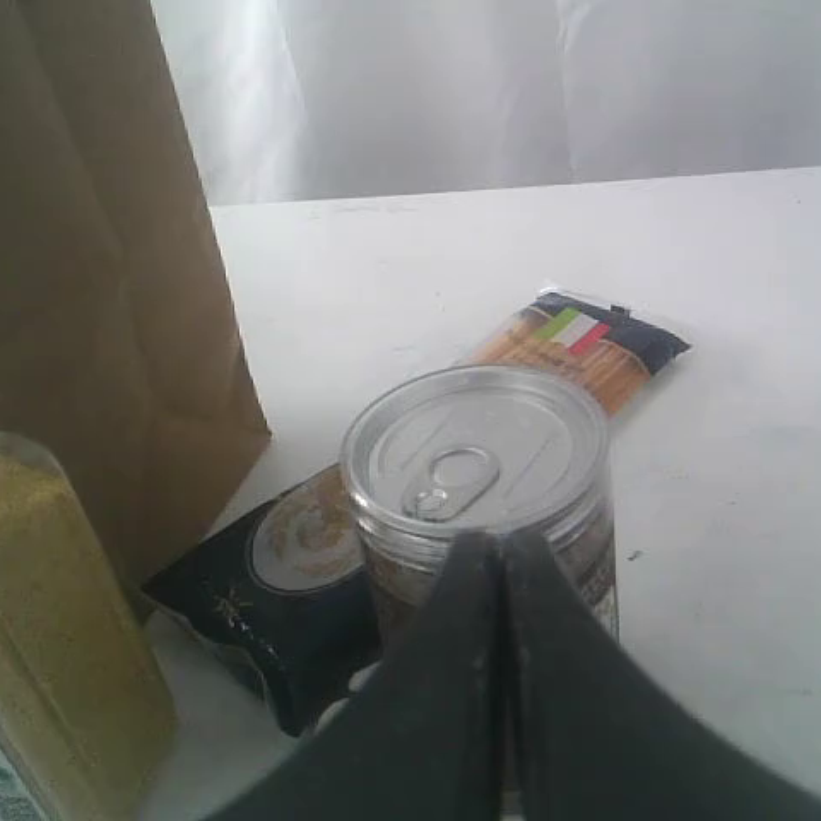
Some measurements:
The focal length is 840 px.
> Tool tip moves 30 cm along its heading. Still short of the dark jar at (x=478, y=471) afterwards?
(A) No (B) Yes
(A) No
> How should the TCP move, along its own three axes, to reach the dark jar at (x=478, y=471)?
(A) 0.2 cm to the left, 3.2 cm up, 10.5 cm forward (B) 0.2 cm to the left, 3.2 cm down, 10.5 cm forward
(B) 0.2 cm to the left, 3.2 cm down, 10.5 cm forward
